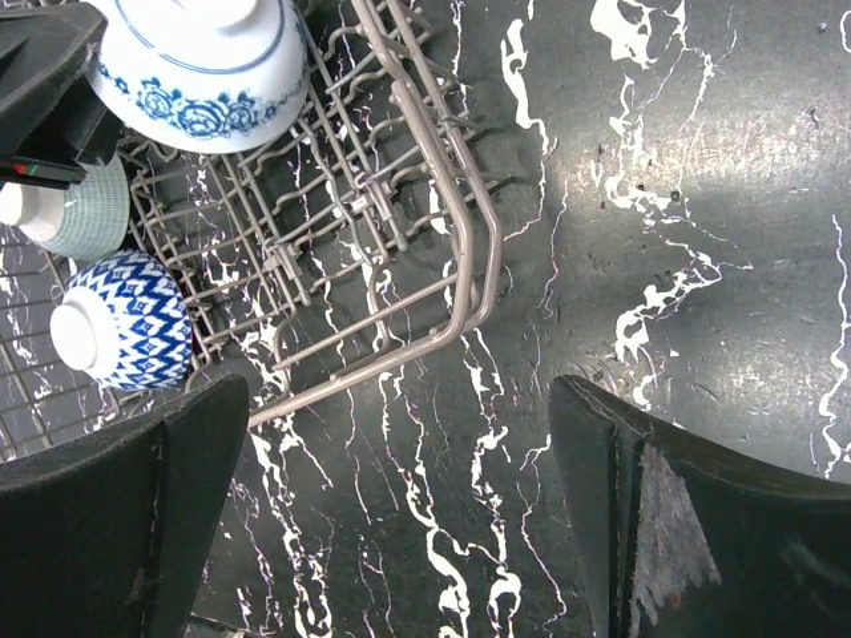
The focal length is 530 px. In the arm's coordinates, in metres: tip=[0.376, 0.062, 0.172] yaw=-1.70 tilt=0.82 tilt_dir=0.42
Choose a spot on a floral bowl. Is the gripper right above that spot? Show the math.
Floral bowl: pixel (208, 76)
Spot straight below the gripper: (543, 303)
Gap right in the picture ≈ -0.138 m
Gap up in the picture ≈ 0.109 m
Picture right, in the arm's axes = (cos(yaw), sin(yaw)) = (cos(-1.70), sin(-1.70)) = (-0.129, -0.992)
Picture up, in the arm's axes = (-sin(yaw), cos(yaw)) = (0.992, -0.129)
Move = gap right × picture right + gap up × picture up = -0.138 × (-0.129, -0.992) + 0.109 × (0.992, -0.129) = (0.126, 0.123) m
Goal = tip + move = (0.376, 0.062) + (0.126, 0.123) = (0.502, 0.185) m
Distance to move = √(0.126² + 0.123²) = 0.176 m
Lined up (within 0.02 m)? 0.176 ≥ 0.02, so no
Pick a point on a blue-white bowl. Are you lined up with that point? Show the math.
Blue-white bowl: pixel (120, 326)
Spot straight below the gripper: (543, 303)
Gap right in the picture ≈ -0.279 m
Gap up in the picture ≈ -0.031 m
Picture right, in the arm's axes = (cos(yaw), sin(yaw)) = (cos(-1.70), sin(-1.70)) = (-0.129, -0.992)
Picture up, in the arm's axes = (-sin(yaw), cos(yaw)) = (0.992, -0.129)
Move = gap right × picture right + gap up × picture up = -0.279 × (-0.129, -0.992) + (-0.031) × (0.992, -0.129) = (0.005, 0.281) m
Goal = tip + move = (0.376, 0.062) + (0.005, 0.281) = (0.381, 0.343) m
Distance to move = √(0.005² + 0.281²) = 0.281 m
Lined up (within 0.02 m)? 0.281 ≥ 0.02, so no
